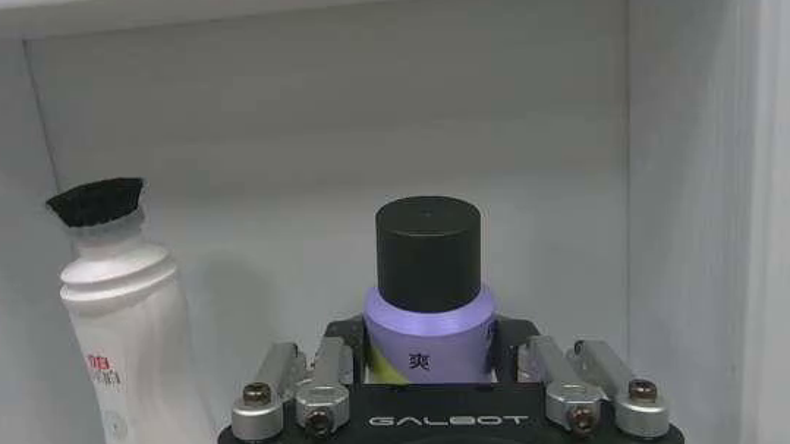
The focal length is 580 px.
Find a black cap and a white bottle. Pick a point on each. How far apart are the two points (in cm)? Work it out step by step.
Black cap: pixel (93, 204), depth ~ 19.6 cm
White bottle: pixel (122, 295), depth ~ 19.6 cm
Offset in the image plane ~ 3.3 cm
Depth offset = 19.6 - 19.6 = 0.0 cm
Total distance = sqrt(offset in the image plane**2 + depth offset**2) = sqrt(3.3**2 + 0.0**2) = 3.3 cm
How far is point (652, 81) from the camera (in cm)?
22.9
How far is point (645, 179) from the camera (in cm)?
24.6
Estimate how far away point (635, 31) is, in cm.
24.3
